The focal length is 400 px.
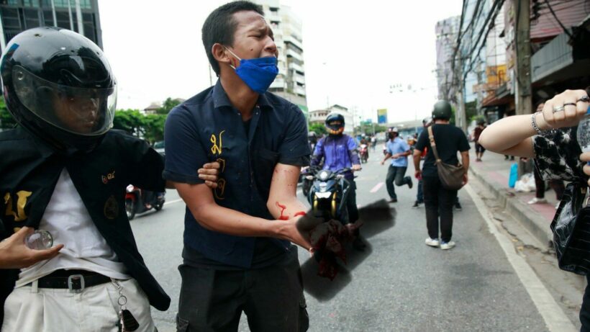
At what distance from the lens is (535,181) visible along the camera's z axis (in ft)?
22.4

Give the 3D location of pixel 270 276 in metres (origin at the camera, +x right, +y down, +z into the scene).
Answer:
(-0.10, 0.43, 1.58)

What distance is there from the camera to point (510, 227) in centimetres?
588

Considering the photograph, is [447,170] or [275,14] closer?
[447,170]

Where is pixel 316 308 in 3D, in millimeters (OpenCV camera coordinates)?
(181, 1177, 3336)

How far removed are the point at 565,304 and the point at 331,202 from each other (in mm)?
2004

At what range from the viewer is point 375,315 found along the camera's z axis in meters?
3.16

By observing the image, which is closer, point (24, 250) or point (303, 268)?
point (24, 250)

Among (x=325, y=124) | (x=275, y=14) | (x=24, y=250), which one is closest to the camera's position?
(x=24, y=250)

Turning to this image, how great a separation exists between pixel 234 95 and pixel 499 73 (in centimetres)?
2585

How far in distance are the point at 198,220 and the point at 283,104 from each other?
599mm

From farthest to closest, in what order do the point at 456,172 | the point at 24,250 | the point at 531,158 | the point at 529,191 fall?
1. the point at 529,191
2. the point at 456,172
3. the point at 531,158
4. the point at 24,250

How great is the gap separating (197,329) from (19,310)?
1.98 ft

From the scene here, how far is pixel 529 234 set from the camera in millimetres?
5387

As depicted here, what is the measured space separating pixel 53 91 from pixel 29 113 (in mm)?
119

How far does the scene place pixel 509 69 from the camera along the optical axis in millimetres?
20047

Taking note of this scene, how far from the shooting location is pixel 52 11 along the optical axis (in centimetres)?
3806

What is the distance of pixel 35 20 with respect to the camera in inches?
1478

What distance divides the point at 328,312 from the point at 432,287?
104cm

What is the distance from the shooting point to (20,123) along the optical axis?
1444mm

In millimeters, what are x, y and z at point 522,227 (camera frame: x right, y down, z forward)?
(3306, 888, 5863)

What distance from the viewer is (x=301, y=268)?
1732mm

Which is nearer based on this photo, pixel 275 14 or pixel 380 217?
pixel 380 217
